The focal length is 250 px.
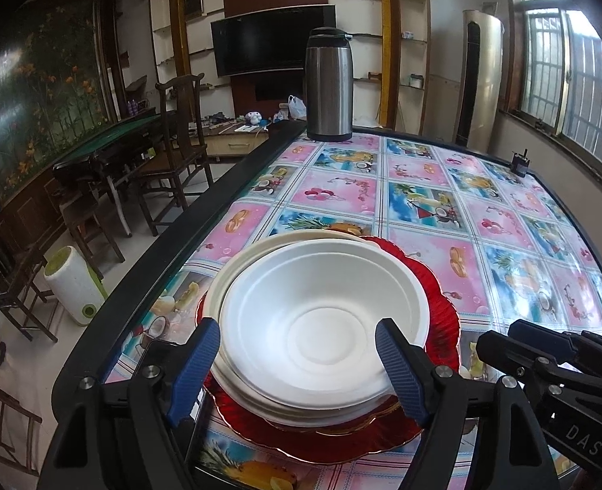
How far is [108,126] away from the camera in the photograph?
6.840ft

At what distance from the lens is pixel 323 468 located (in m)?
0.12

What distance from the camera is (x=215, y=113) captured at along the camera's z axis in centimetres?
249.1

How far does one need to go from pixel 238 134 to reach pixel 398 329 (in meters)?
2.42

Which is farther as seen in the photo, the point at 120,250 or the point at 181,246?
the point at 120,250

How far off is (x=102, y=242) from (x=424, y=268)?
2131mm

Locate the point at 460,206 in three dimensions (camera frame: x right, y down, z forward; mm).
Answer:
(271, -68, 360)

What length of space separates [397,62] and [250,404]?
8.129 ft

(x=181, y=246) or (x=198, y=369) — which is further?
(x=181, y=246)

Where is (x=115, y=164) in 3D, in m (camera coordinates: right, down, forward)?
(-1.158, -0.520, 1.187)

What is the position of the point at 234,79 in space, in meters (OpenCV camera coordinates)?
(-0.697, -1.773, 2.169)

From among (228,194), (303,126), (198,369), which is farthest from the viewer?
(303,126)

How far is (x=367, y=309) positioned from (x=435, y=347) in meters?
0.06

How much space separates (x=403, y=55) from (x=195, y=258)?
7.943ft

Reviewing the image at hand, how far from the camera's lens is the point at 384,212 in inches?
13.72

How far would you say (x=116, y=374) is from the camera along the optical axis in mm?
168

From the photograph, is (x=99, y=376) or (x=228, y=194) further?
(x=228, y=194)

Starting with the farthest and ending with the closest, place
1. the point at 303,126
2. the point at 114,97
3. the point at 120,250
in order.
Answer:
1. the point at 114,97
2. the point at 120,250
3. the point at 303,126

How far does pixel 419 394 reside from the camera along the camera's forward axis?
0.06 metres

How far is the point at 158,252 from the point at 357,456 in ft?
1.04

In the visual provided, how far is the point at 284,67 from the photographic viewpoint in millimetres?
1945

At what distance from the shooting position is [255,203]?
1.206ft

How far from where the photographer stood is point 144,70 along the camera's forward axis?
2146 mm
